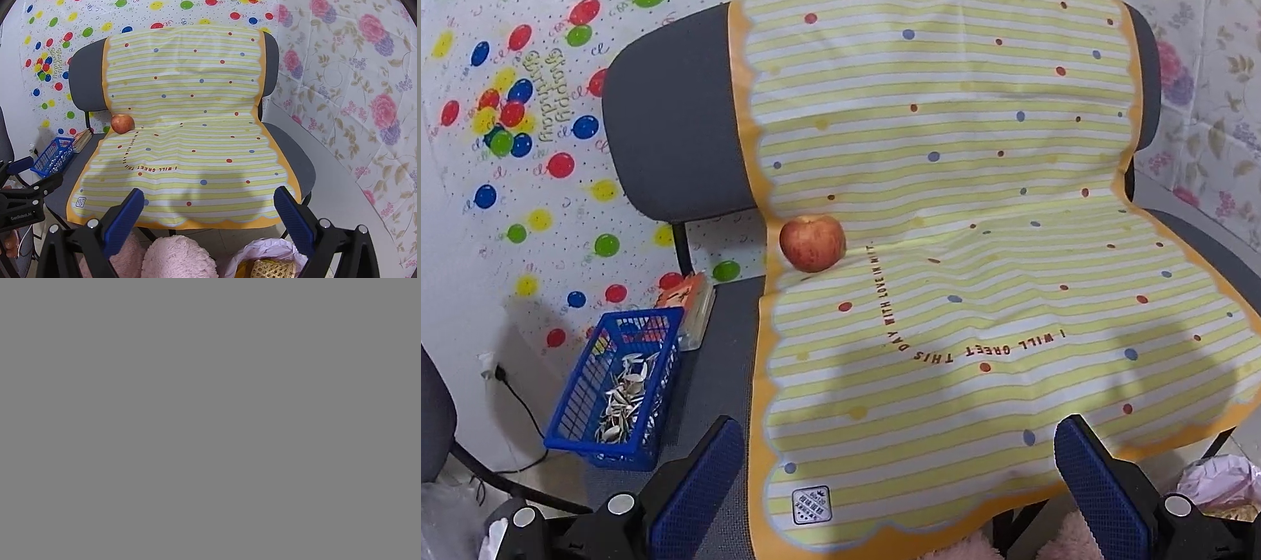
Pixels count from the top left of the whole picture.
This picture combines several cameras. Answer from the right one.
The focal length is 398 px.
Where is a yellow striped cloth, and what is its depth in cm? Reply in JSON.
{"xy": [958, 259], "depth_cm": 47.9}
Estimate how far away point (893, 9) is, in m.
0.373
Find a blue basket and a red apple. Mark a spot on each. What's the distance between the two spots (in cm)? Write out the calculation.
Blue basket: at (621, 388), depth ~ 32.2 cm
Red apple: at (812, 243), depth ~ 45.4 cm
Gap across the image ~ 23.5 cm
Depth gap = 45.4 - 32.2 = 13.2 cm
Distance = sqrt(gap across the image**2 + depth gap**2) = sqrt(23.5**2 + 13.2**2) = 27.0 cm
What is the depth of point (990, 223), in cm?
53.3
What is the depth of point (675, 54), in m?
0.356
